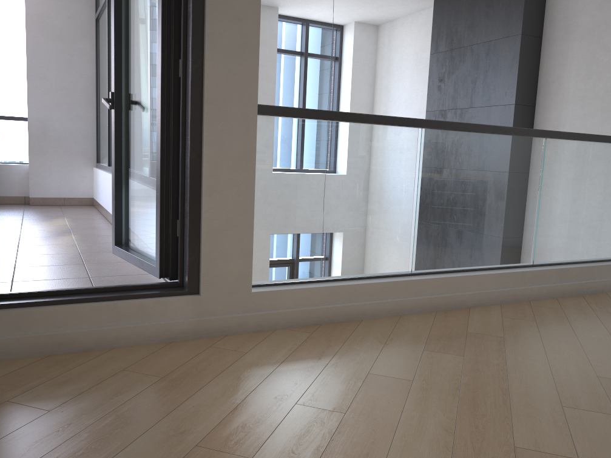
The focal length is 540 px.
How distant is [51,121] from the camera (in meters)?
6.75

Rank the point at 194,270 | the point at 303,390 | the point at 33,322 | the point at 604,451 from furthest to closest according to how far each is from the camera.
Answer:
the point at 194,270
the point at 33,322
the point at 303,390
the point at 604,451

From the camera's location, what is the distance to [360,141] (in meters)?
2.87

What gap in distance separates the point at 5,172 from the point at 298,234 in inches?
216

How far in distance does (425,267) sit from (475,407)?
1334mm

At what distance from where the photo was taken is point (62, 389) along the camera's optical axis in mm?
1923

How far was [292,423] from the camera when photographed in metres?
1.75

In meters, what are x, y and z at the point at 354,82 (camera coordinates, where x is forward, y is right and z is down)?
(8.59, 0.78, -2.34)

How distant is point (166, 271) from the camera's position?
2.62 metres

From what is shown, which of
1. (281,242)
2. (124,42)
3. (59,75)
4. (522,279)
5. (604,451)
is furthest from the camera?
(59,75)

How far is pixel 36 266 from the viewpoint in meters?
3.41

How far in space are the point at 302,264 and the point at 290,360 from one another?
65cm

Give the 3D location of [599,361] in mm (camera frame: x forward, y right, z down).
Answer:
(2442, 1336, 601)

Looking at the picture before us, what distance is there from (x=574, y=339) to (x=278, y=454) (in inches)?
73.6

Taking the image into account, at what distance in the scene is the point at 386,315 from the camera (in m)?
2.98

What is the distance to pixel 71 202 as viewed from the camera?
6.99 meters

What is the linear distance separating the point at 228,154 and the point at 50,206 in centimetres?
515

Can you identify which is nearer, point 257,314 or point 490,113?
point 257,314

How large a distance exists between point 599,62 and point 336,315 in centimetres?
422

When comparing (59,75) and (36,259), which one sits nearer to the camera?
(36,259)

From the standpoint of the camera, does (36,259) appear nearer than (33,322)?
No

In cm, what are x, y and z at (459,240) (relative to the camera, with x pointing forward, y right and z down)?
(328, 94, 7)

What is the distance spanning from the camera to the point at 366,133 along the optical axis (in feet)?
9.45
